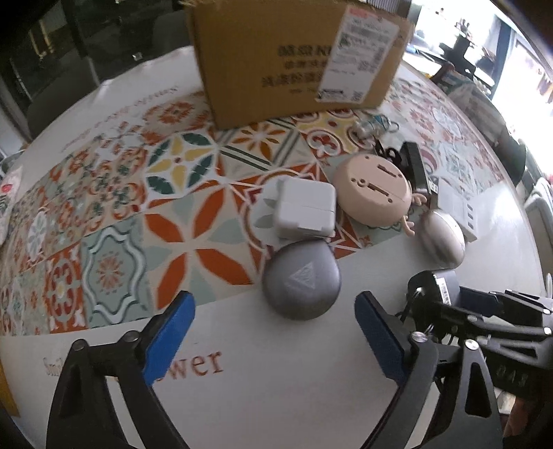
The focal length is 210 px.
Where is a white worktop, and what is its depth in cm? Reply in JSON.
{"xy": [277, 397], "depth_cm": 12.2}
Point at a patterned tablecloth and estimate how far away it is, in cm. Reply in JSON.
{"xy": [180, 207], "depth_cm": 17.4}
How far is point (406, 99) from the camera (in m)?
0.261
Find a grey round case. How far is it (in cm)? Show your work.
Position in the image: (301, 280)
Opposite edges: (264, 296), (338, 267)
Span in pixels = √((338 - 264)² + (296 - 267)²) = 79 px
Actual span ≈ 5.2 cm
Depth = focal length × actual span / span in pixels = 210 × 5.2 / 79 = 13.8 cm
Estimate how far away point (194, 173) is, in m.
0.188
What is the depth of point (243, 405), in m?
0.119
